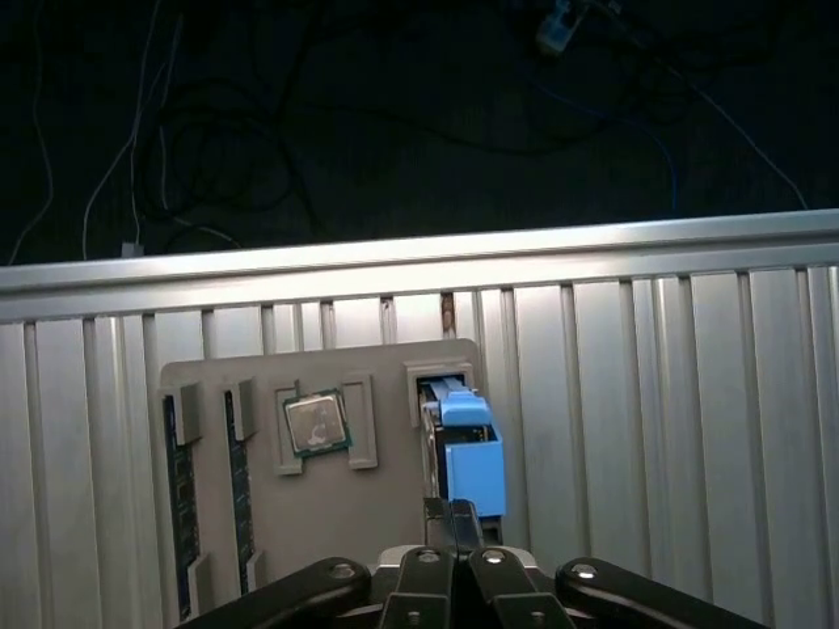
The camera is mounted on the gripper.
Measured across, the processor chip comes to 0.034 m.
